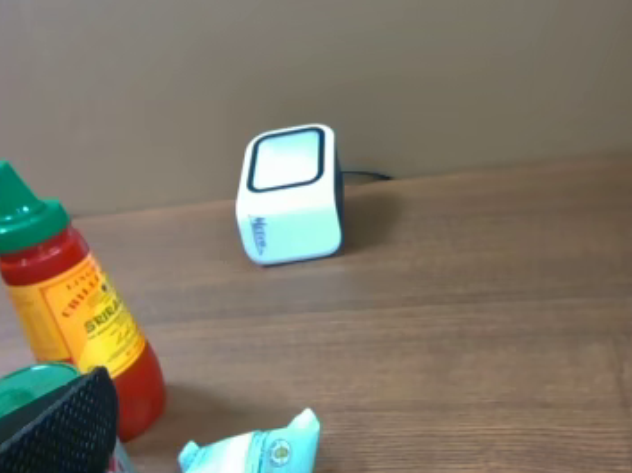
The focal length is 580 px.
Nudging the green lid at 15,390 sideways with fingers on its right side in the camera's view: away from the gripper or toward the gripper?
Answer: away from the gripper
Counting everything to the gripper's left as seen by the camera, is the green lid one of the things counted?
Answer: yes
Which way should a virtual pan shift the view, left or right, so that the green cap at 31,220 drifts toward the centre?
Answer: left
